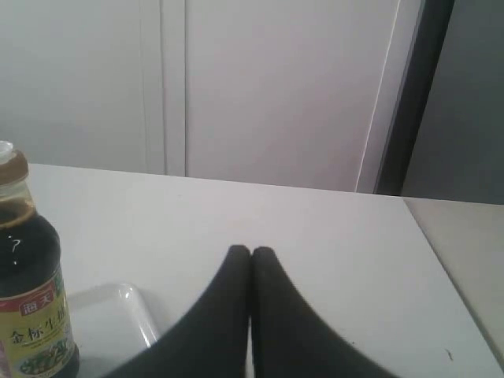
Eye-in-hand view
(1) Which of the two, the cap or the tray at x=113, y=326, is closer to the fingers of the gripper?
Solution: The cap
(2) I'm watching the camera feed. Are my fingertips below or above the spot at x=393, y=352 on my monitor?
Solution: Above
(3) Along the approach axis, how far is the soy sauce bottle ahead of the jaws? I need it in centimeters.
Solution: About 14.3 centimeters
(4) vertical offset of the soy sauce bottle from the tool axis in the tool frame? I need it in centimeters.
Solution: Down 16.5 centimeters
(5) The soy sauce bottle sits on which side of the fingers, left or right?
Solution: Left
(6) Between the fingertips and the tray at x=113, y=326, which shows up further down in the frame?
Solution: The tray at x=113, y=326
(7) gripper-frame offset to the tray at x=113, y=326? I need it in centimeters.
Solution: Left 14.7 centimeters, down 23.4 centimeters, forward 24.2 centimeters
